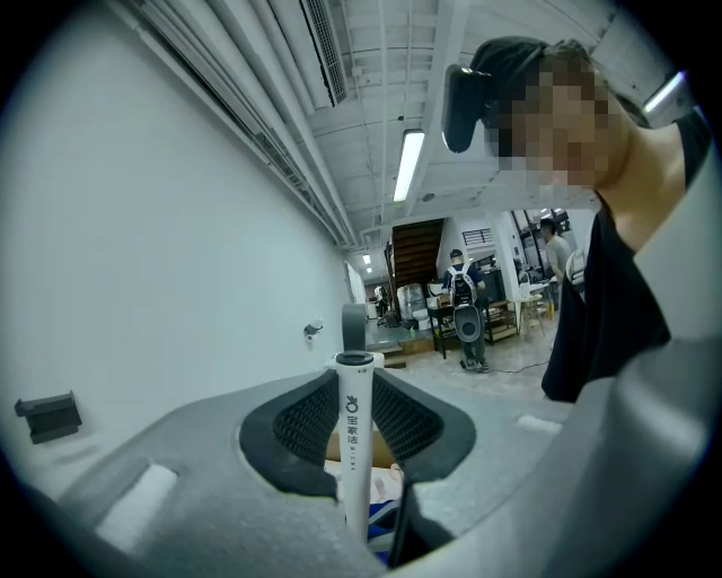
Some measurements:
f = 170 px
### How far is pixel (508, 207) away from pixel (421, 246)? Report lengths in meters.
2.36

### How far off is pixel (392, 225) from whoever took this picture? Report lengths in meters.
3.44

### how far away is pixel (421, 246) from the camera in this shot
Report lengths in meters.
4.09

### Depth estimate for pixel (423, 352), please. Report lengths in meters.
3.13

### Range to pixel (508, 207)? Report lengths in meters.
2.99

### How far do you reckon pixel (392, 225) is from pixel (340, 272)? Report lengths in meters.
1.58

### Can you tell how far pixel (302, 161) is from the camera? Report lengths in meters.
1.30

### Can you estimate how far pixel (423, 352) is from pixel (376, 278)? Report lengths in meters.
2.22

